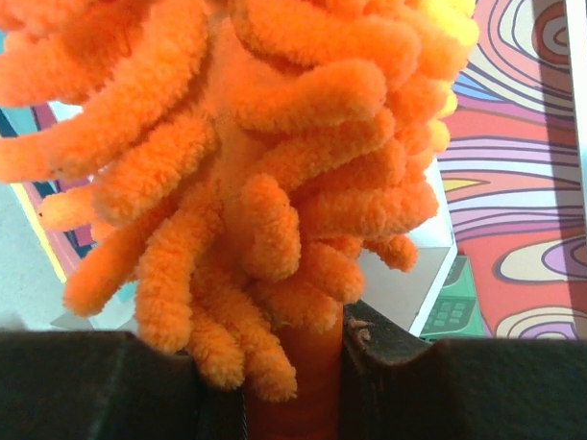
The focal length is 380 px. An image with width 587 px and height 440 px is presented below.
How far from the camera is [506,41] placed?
0.446 meters

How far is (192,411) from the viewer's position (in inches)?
2.14

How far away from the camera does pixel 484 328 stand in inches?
25.26

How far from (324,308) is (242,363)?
0.018 m

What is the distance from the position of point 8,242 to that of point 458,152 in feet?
1.799

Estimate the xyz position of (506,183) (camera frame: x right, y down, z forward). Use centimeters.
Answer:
(29.5, -5.1, 52.1)

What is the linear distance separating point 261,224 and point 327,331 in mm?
27

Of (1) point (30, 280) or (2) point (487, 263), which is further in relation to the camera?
(2) point (487, 263)

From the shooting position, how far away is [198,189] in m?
0.069

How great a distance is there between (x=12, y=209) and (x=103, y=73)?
0.386m

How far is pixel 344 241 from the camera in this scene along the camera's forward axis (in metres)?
0.075

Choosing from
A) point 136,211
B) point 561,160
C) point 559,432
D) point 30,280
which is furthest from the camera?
point 561,160

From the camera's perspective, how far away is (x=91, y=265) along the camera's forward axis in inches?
2.65

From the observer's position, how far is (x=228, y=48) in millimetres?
63

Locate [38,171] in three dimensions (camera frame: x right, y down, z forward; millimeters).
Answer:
(-42, -8, 63)

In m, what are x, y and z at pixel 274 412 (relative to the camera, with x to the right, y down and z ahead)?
(-0.004, 0.040, 0.078)

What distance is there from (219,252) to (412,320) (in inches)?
6.10

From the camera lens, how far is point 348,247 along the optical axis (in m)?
0.075

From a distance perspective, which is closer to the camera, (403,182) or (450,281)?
(403,182)

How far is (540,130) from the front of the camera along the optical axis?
0.471 m

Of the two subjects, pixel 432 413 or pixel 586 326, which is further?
pixel 586 326

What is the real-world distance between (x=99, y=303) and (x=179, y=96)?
0.126 ft

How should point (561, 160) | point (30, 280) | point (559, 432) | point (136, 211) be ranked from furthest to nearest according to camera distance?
point (561, 160), point (30, 280), point (136, 211), point (559, 432)
